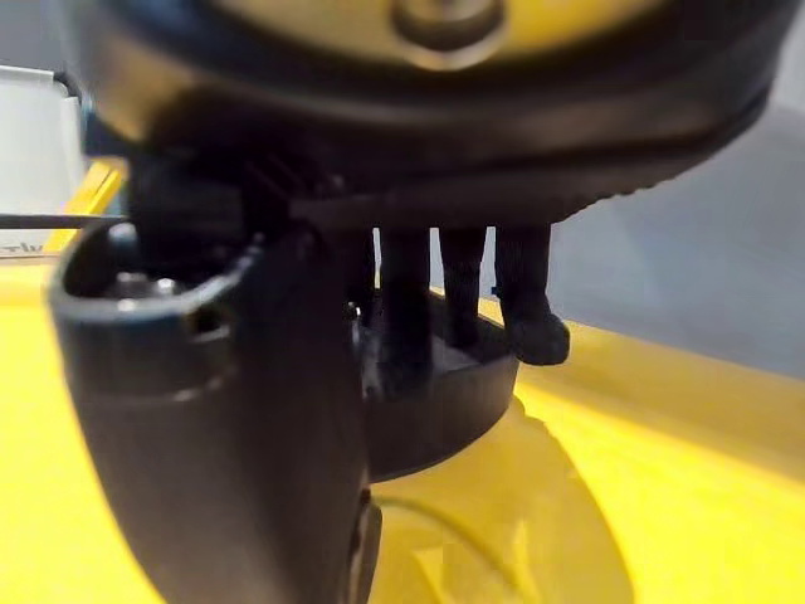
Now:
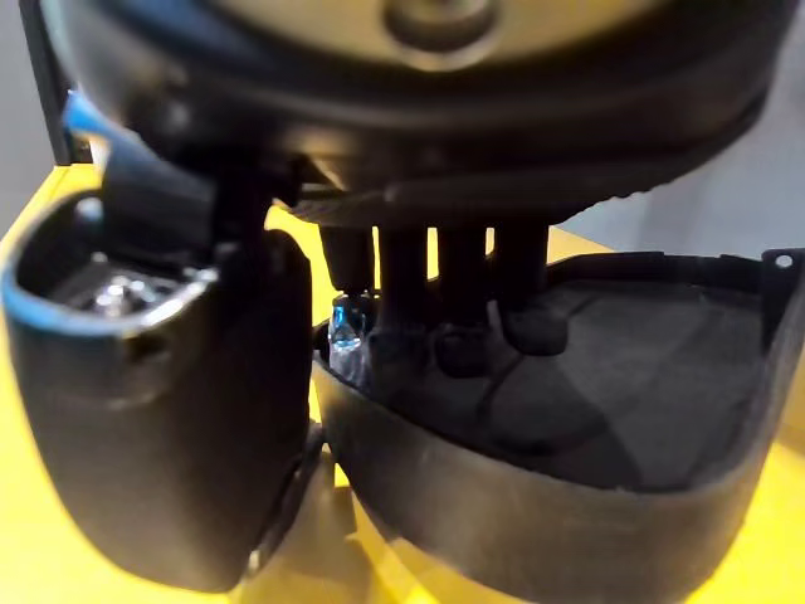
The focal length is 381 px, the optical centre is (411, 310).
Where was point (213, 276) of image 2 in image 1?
moved
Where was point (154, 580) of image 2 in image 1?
out of view
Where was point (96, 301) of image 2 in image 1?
moved
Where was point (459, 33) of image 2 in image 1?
on the gripper
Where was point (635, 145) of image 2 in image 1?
on the gripper
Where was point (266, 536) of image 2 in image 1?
on the gripper
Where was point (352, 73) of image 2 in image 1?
on the gripper
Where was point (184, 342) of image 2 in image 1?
on the gripper
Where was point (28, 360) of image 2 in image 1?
on the gripper
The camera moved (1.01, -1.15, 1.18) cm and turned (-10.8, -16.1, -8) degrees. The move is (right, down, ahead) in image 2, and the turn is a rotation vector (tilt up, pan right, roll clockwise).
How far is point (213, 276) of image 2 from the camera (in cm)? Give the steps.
In image 1: it moved, so can't triangulate
Estimated depth: about 4.9 cm
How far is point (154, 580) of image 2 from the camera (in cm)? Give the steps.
In image 1: out of view, so can't triangulate
Estimated depth: about 5.8 cm
